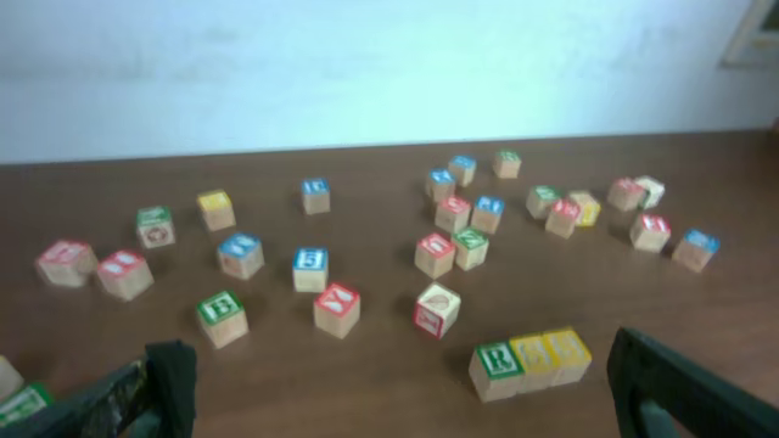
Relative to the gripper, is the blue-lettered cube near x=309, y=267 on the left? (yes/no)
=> yes
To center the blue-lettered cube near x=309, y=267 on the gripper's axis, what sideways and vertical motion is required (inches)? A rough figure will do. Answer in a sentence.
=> Aligning the claw with the blue-lettered cube near x=309, y=267 in the end effector's frame takes 3 in left and 5 in down.
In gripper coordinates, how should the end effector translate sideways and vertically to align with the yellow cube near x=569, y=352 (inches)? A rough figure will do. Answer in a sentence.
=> Aligning the claw with the yellow cube near x=569, y=352 in the end effector's frame takes 6 in right and 7 in down.
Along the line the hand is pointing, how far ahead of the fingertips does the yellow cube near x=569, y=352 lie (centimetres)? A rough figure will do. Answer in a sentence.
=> For the fingertips to be even with the yellow cube near x=569, y=352, the arm must advance 17 cm.
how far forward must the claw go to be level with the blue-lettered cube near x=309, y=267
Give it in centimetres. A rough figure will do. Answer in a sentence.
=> Along where the gripper points, the separation between its tips and the blue-lettered cube near x=309, y=267 is 25 cm.
